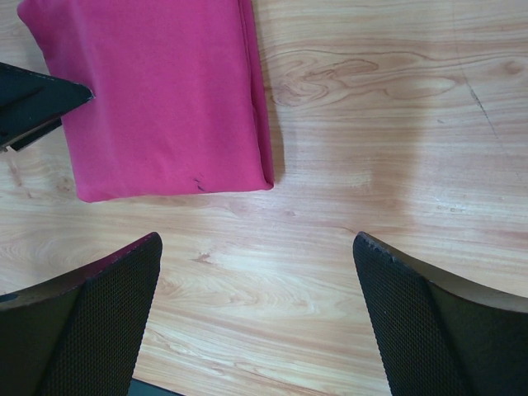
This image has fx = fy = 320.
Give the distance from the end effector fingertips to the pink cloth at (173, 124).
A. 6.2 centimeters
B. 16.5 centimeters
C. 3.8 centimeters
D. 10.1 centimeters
B
